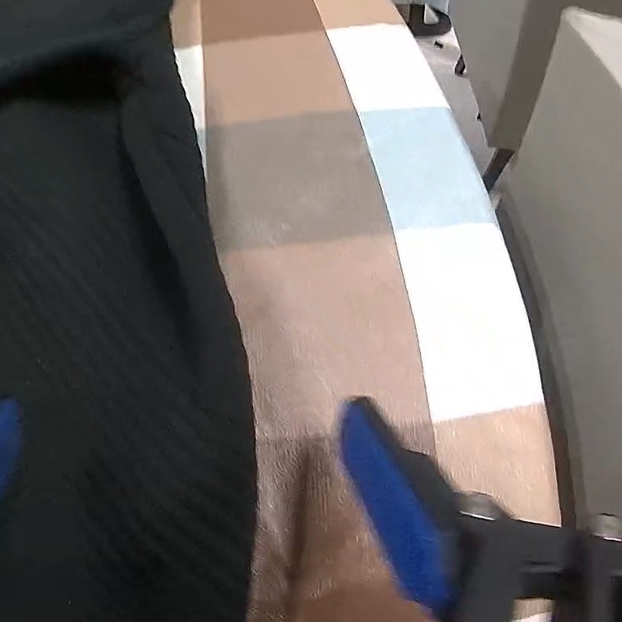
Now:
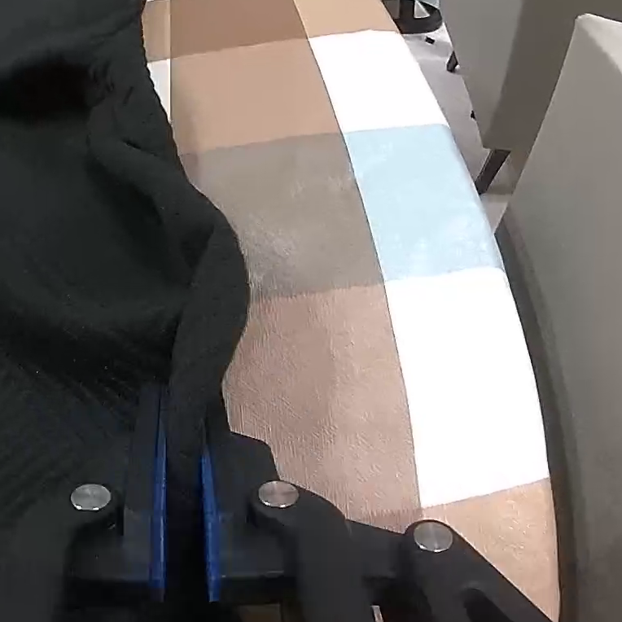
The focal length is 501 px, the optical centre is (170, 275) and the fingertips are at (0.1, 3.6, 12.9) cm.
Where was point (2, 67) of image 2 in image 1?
[39, 54]
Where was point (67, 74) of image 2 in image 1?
[101, 63]
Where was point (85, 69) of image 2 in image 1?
[119, 61]
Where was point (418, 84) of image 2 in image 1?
[424, 72]
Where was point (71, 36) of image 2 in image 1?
[106, 29]
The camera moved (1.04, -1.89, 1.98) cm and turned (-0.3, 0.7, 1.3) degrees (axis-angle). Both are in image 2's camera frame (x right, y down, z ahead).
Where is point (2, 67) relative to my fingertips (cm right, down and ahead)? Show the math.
Match in image 1: (39, 54)
Lens distortion: too large to triangulate
Depth by eye ≈ 21.2 cm
Right of the camera ≈ -7.9 cm
Down from the camera ≈ -9.8 cm
Offset = (right, down, depth) - fingertips = (-7.9, -9.8, 21.2) - (0.1, 3.6, 12.9) = (-8.0, -13.4, 8.3) cm
Between the fingers? no
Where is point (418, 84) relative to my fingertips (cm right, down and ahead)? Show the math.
Match in image 1: (424, 72)
Lens distortion: too large to triangulate
Depth by eye ≈ 17.6 cm
Right of the camera ≈ 10.2 cm
Down from the camera ≈ -7.8 cm
Offset = (right, down, depth) - fingertips = (10.2, -7.8, 17.6) - (0.1, 3.6, 12.9) = (10.1, -11.4, 4.7) cm
Between the fingers? no
